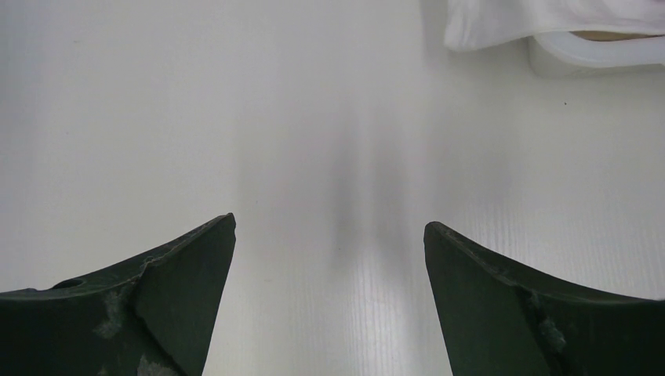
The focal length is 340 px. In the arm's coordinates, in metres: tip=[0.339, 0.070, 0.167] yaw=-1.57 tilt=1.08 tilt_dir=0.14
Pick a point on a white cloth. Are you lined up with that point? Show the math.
White cloth: pixel (488, 23)
Where the gripper would land if lowered straight down: (374, 239)
Error right in the picture ≈ 0.088 m
Error up in the picture ≈ 0.135 m
Picture right, in the arm's axes = (cos(yaw), sin(yaw)) = (cos(-1.57), sin(-1.57)) = (0.001, -1.000)
Picture up, in the arm's axes = (-sin(yaw), cos(yaw)) = (1.000, 0.001)
Move = error right · picture right + error up · picture up = 0.088 · (0.001, -1.000) + 0.135 · (1.000, 0.001) = (0.135, -0.088) m
New position = tip + move = (0.339, 0.070) + (0.135, -0.088) = (0.474, -0.018) m
Length of the move = √(0.135² + (-0.088)²) = 0.161 m
Lined up (within 0.02 m)? 0.161 ≥ 0.02, so no
